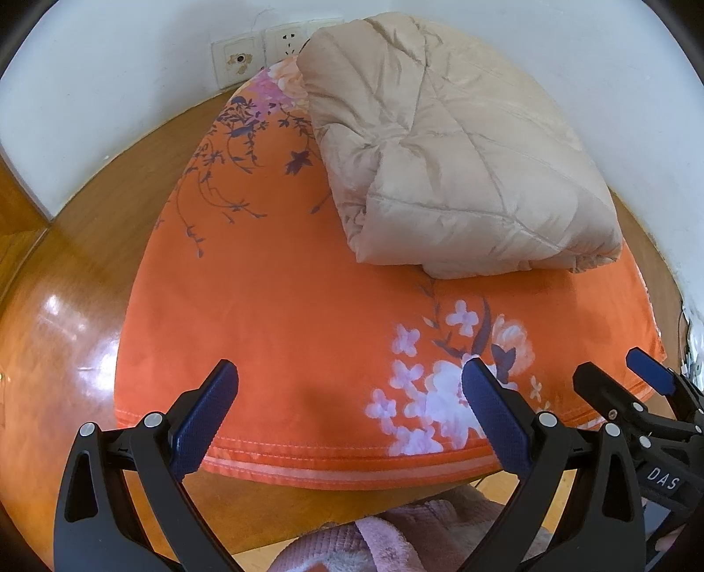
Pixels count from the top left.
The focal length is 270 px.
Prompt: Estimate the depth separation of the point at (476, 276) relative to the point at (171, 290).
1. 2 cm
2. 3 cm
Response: 2

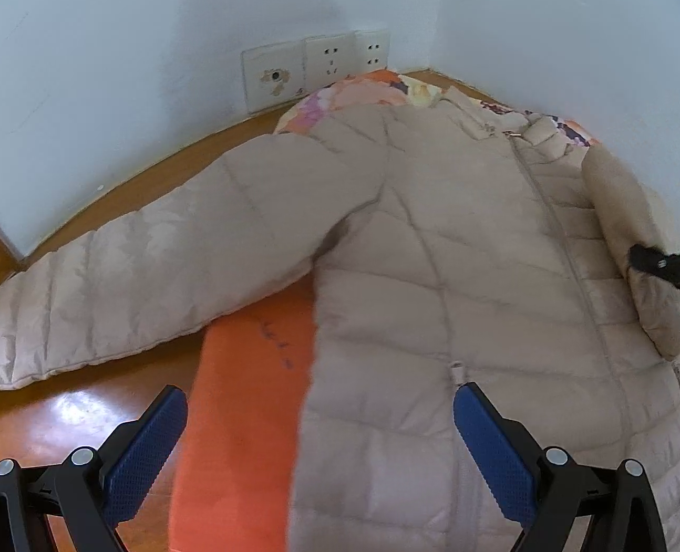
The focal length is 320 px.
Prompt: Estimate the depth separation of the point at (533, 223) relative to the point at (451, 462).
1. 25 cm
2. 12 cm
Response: 2

